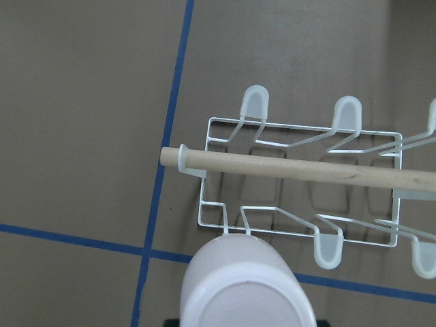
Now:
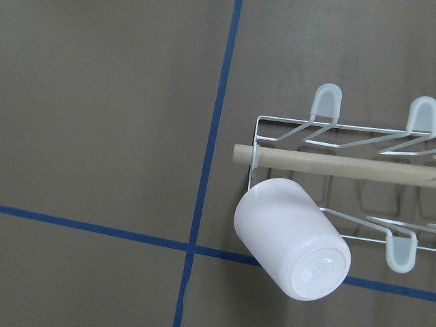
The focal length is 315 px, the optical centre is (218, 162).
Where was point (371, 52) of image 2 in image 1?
[319, 53]
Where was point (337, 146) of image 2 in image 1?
[286, 145]
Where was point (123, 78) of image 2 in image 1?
[75, 83]
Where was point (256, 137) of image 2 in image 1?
[208, 138]
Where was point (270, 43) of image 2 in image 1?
[221, 45]
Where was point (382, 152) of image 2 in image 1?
[329, 150]
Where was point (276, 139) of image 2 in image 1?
[227, 140]
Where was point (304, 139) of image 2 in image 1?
[254, 140]
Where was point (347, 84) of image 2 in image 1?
[296, 85]
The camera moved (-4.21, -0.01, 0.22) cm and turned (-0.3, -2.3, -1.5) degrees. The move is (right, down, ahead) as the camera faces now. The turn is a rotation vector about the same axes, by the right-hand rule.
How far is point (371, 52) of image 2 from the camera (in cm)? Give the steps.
Match in image 1: (319, 53)
Lens distortion: small
Without the rotation = (319, 53) rotated by (0.3, 2.3, 1.5) degrees = (336, 52)
Parallax in x = 336 - 371 = -35 px
Pixels from centre = 336 - 218 = 118 px
Depth = (focal length · move right - pixels from centre · move ahead) / parallax = (315 · (-4.21) - 118 · 0.22) / (-35) = (-1326.15 - 25.96) / (-35) = -1352.11 / (-35) = 38.6 cm
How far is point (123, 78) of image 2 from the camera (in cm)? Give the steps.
Match in image 1: (75, 83)
Lens distortion: small
Without the rotation = (75, 83) rotated by (0.3, 2.3, 1.5) degrees = (92, 79)
Parallax in x = 92 - 123 = -31 px
Pixels from centre = 92 - 218 = -126 px
Depth = (focal length · move right - pixels from centre · move ahead) / parallax = (315 · (-4.21) - (-126) · 0.22) / (-31) = (-1326.15 - (-27.72)) / (-31) = -1298.43 / (-31) = 41.9 cm
